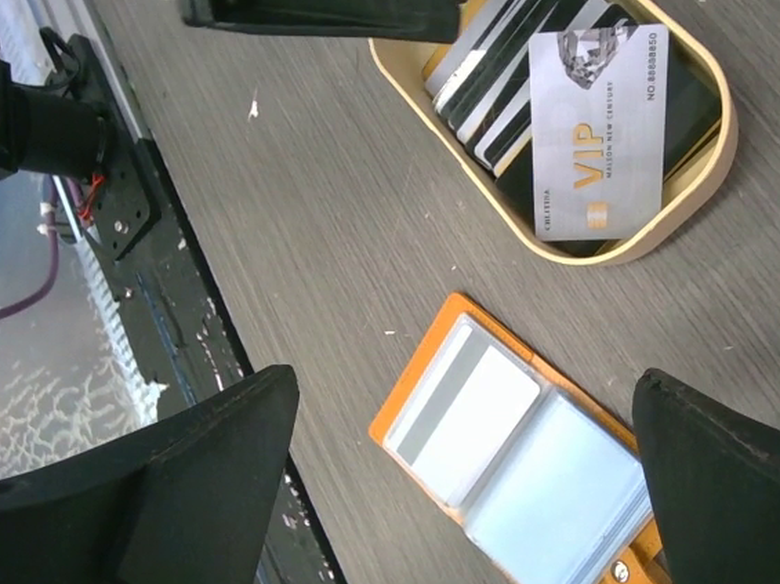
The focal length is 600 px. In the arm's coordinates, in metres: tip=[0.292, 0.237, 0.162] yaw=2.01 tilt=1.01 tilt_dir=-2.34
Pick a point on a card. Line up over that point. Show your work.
Card: pixel (598, 66)
Going straight down, the gripper lands at: (619, 357)
Error right in the picture ≈ 0.007 m (measured parallel to the ground, though from here the point appears left of the landing spot)
Error up in the picture ≈ 0.117 m
Picture right, in the arm's axes = (cos(yaw), sin(yaw)) = (cos(2.01), sin(2.01)) = (-0.425, 0.905)
Picture up, in the arm's axes = (-sin(yaw), cos(yaw)) = (-0.905, -0.425)
Move = error right × picture right + error up × picture up = 0.007 × (-0.425, 0.905) + 0.117 × (-0.905, -0.425) = (-0.109, -0.043) m
Goal = tip + move = (0.292, 0.237) + (-0.109, -0.043) = (0.183, 0.194) m
Distance to move = √((-0.109)² + (-0.043)²) = 0.117 m
Lined up already (within 0.02 m)? 0.117 ≥ 0.02, so no
